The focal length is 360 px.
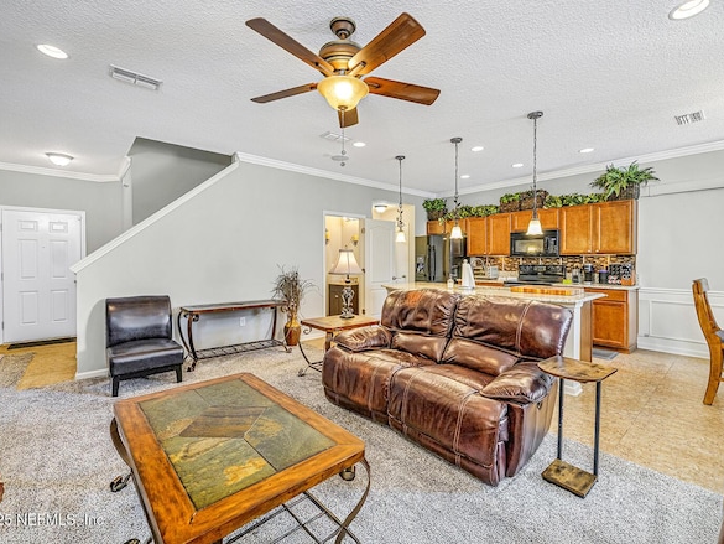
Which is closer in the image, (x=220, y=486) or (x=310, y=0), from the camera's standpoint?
(x=220, y=486)

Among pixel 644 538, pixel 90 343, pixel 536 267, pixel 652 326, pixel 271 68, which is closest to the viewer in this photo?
pixel 644 538

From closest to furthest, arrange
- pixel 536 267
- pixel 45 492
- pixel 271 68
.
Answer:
pixel 45 492 → pixel 271 68 → pixel 536 267

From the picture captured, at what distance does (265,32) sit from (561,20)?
1770mm

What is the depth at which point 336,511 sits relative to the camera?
73.7 inches

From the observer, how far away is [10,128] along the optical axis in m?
3.92

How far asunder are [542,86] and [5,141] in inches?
235

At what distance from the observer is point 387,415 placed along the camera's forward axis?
8.67 ft

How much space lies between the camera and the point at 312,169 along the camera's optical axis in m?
5.71

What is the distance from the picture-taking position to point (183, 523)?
43.6 inches

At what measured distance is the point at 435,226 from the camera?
24.7 ft

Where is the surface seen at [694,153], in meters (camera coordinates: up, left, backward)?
(1.53, -4.28, -4.66)

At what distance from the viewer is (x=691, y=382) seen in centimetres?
380

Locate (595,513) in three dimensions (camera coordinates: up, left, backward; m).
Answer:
(-1.24, -1.20, -1.86)

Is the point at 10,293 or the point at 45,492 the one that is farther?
the point at 10,293

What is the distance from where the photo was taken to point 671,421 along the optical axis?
115 inches

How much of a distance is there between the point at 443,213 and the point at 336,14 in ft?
18.5

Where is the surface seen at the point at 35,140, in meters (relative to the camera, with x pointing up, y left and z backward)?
(1.58, 3.92, -4.33)

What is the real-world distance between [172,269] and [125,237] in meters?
0.63

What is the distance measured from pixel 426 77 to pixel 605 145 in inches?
122

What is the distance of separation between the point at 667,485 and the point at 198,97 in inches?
174

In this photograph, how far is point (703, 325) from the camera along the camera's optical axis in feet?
10.8

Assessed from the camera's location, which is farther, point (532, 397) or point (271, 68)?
point (271, 68)
